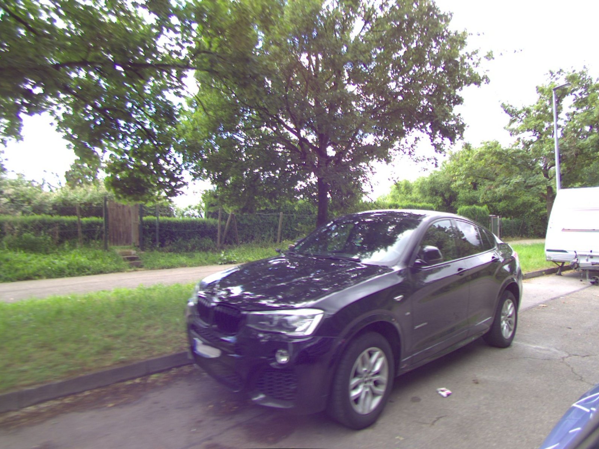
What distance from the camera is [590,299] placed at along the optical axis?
7.31 meters

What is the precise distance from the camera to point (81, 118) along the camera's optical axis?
22.0 ft

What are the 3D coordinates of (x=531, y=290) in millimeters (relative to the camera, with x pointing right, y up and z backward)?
(4949, -1355, -8166)

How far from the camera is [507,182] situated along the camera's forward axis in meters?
16.3

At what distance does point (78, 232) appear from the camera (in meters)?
11.6

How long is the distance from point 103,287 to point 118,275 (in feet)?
7.51

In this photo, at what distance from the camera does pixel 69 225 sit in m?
11.7

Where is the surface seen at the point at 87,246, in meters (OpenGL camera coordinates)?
(-6.97, -0.69, -11.95)

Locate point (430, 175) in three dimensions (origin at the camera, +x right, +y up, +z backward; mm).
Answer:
(13123, 4733, -37757)

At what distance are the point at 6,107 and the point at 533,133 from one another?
2015cm

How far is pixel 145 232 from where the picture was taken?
1314 centimetres

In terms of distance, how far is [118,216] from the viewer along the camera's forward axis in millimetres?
12346

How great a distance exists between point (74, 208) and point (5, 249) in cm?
329

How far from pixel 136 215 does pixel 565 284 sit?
12507 mm

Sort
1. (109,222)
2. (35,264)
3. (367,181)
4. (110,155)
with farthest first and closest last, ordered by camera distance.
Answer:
(109,222) → (35,264) → (367,181) → (110,155)

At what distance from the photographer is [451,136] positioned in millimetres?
6516

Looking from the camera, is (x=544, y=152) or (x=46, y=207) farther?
(x=544, y=152)

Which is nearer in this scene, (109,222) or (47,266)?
(47,266)

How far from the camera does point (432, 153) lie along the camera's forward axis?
7.55 m

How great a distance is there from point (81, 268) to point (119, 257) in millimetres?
1250

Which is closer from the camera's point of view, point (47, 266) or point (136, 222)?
point (47, 266)

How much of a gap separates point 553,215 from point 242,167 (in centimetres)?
946

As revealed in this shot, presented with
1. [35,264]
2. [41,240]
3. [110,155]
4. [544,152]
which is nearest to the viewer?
[110,155]
